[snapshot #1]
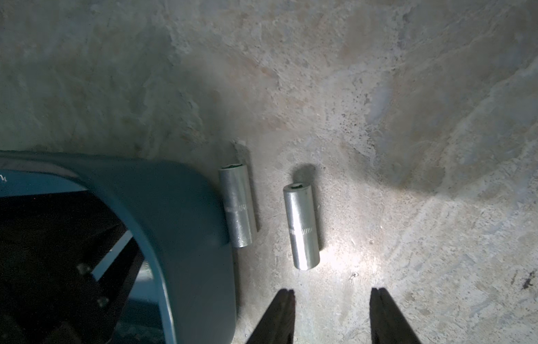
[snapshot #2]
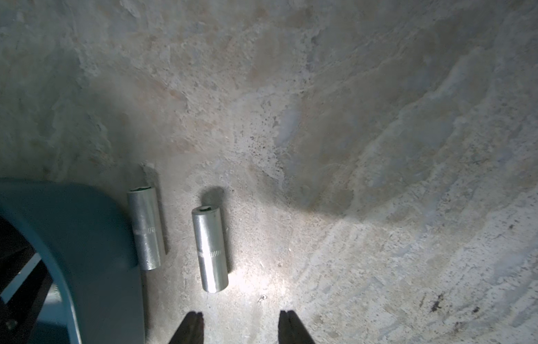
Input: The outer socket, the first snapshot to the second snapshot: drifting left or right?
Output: left
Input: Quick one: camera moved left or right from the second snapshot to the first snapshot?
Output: left
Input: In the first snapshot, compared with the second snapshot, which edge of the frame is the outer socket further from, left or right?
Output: left
